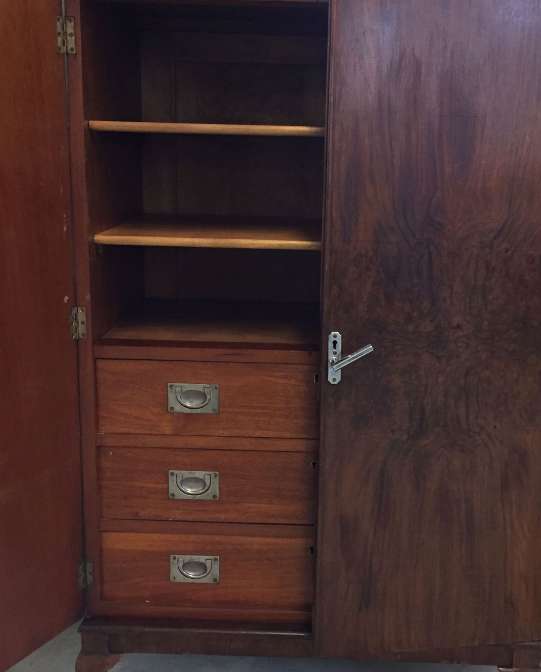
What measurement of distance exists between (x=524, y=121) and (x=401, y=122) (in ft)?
0.83

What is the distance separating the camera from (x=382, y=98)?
1.51m

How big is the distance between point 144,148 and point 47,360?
0.82 meters

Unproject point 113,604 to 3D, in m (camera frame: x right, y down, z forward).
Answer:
(-0.39, 0.67, 1.84)

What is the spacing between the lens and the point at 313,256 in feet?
7.48

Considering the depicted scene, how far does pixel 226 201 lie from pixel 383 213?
2.59ft

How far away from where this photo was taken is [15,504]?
1.64m

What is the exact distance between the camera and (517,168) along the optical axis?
1.54 meters

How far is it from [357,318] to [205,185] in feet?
2.77

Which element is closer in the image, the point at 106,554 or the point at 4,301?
the point at 4,301

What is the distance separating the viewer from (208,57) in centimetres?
214

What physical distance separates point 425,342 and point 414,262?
0.18 m

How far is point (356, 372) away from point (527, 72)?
71 cm

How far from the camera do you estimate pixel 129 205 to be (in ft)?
6.79

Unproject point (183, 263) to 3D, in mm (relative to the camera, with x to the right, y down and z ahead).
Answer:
(-269, -222, 2271)

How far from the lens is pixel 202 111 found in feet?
7.18

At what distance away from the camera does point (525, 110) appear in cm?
152

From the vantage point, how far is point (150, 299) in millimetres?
2271

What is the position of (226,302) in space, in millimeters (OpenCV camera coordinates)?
(-136, -104, 2252)
